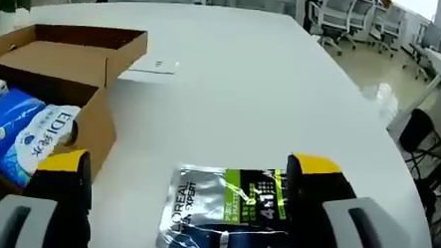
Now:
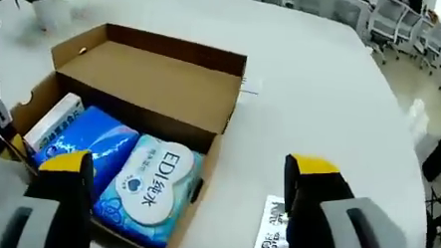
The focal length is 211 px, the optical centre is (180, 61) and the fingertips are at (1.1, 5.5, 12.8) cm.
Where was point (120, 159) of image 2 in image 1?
[25, 123]
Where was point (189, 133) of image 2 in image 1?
[81, 94]
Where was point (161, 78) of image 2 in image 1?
[71, 58]
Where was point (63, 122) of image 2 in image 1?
out of view
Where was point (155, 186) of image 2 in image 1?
[45, 140]
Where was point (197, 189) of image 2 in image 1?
[73, 134]
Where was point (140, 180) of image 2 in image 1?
[34, 136]
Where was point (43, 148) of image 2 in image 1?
out of view
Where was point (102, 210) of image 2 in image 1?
[3, 166]
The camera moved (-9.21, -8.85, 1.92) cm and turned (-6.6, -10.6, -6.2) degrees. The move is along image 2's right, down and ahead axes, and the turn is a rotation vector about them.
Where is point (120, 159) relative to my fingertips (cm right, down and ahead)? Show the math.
Match in image 1: (25, 123)
Lens distortion: large, but it has little effect on this depth
With the camera's turn undone = (25, 123) rotated by (6.6, 10.6, 6.2) degrees = (77, 79)
Parallax in y = 79 − 159 = -80 px
Pixels from centre = 79 − 61 = 18 px
Depth = (focal length × move down − pixels from centre × move ahead) ÷ parallax = (211 × (-8.85) − 18 × 1.92) ÷ (-80) = (-1867.35 − 34.56) ÷ (-80) = -1901.91 ÷ (-80) = 23.8 cm
Right of the camera ≈ -7.5 cm
Down from the camera ≈ 12.4 cm
Offset = (right, down, depth) − fingertips = (-7.5, 12.4, 23.8) − (1.1, 5.5, 12.8) = (-8.6, 6.9, 11.0) cm
Between the fingers? no
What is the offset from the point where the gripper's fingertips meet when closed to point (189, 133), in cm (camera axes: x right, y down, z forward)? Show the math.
Match in image 1: (81, 94)
Lens distortion: large, but it has little effect on this depth
With the camera's turn undone = (81, 94) rotated by (6.6, 10.6, 6.2) degrees = (124, 60)
Parallax in y = 60 − 133 = -73 px
Pixels from centre = 60 − 61 = -1 px
Depth = (focal length × move down − pixels from centre × move ahead) ÷ parallax = (211 × (-8.85) − (-1) × 1.92) ÷ (-73) = (-1867.35 − (-1.92)) ÷ (-73) = -1865.43 ÷ (-73) = 25.6 cm
Right of the camera ≈ 1.2 cm
Down from the camera ≈ 9.2 cm
Offset = (right, down, depth) − fingertips = (1.2, 9.2, 25.6) − (1.1, 5.5, 12.8) = (0.1, 3.7, 12.8) cm
Between the fingers? no
